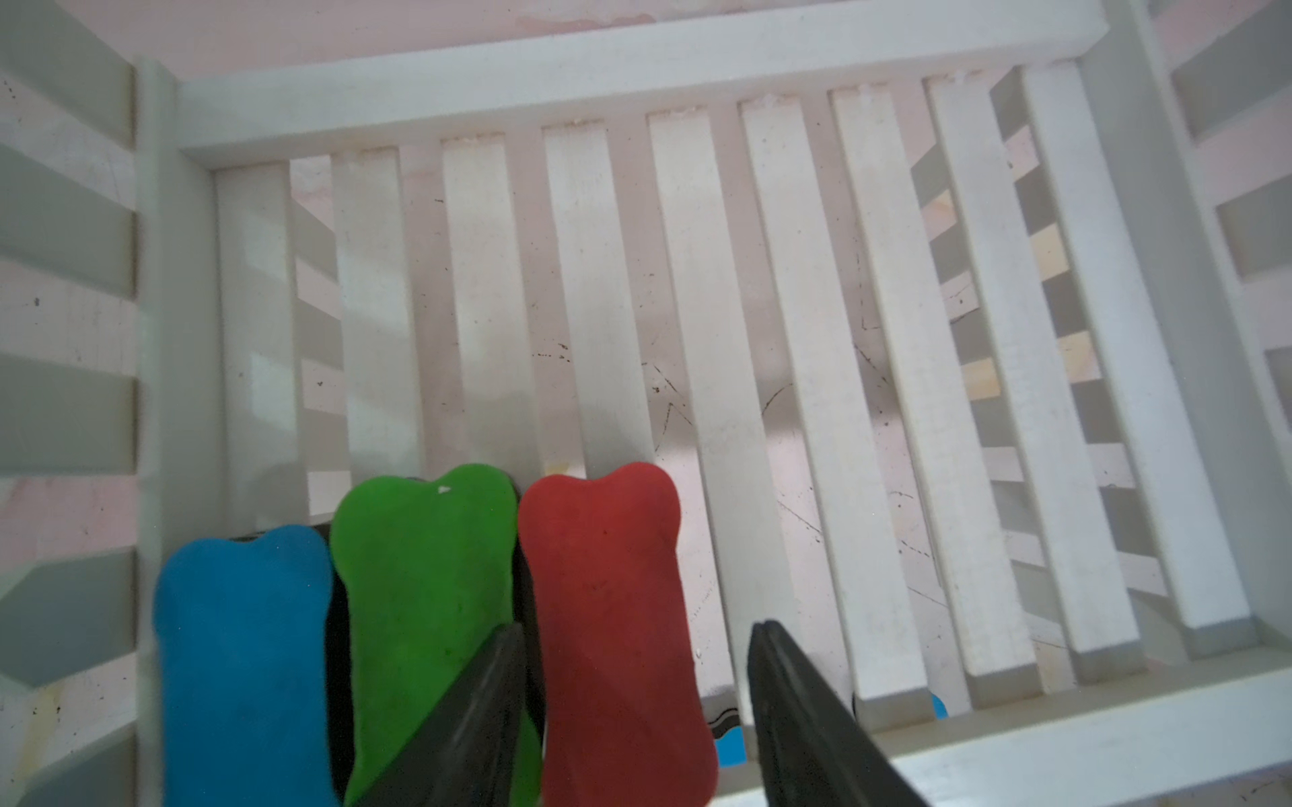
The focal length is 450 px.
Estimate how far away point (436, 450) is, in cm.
12.6
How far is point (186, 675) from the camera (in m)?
0.096
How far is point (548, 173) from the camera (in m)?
0.134
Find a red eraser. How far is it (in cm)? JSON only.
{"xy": [630, 741], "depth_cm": 9.6}
